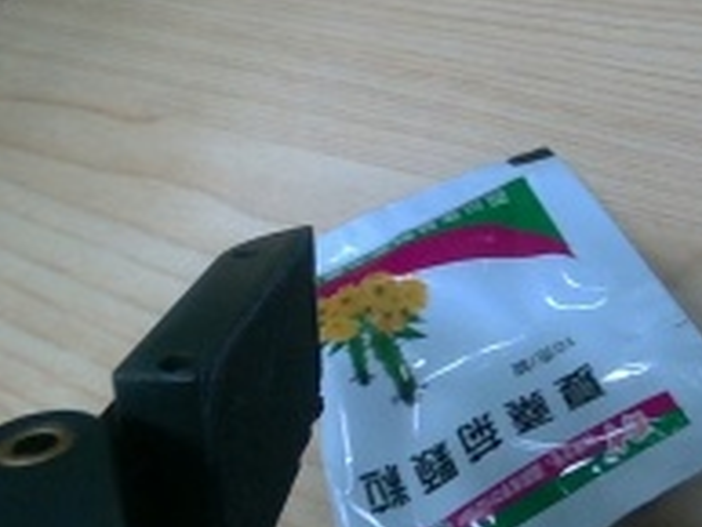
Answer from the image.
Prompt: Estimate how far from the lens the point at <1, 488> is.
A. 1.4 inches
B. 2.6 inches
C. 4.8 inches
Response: B. 2.6 inches

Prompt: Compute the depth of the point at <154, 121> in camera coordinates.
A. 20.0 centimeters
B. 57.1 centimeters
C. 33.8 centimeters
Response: A. 20.0 centimeters

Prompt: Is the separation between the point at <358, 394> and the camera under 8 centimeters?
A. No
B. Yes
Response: A. No

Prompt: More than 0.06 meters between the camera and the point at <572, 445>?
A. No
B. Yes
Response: B. Yes

